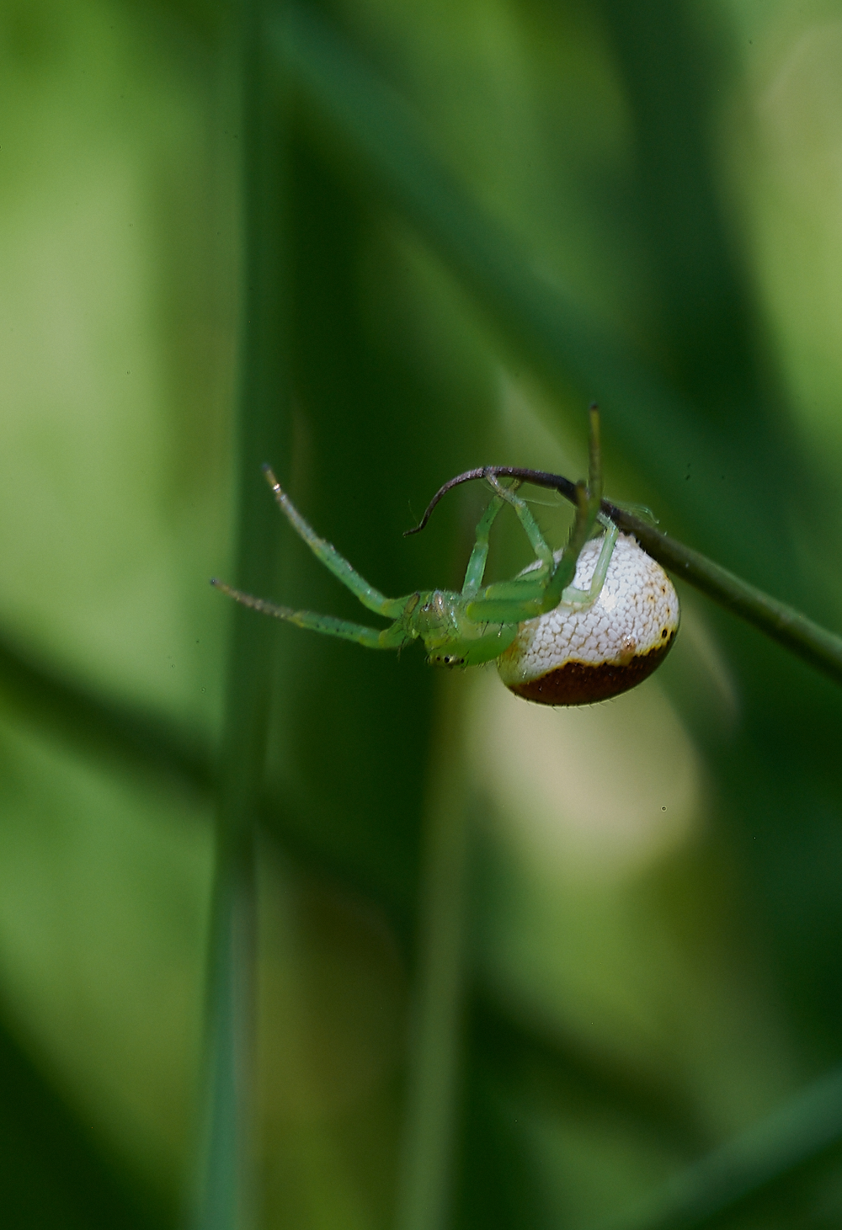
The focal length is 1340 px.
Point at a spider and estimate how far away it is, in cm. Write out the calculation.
Location: (528, 614)
Endpoints: (215, 581), (676, 614)
Apparent size = √((676 - 215)² + (614 - 581)²) = 462 px
Physical size ≈ 1.5 cm
Depth = focal length · physical size / apparent size = 1340 · 1.5 / 462 = 4.4 cm
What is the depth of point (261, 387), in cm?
4.8
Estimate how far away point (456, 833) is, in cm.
5.2
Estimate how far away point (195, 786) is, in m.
0.060
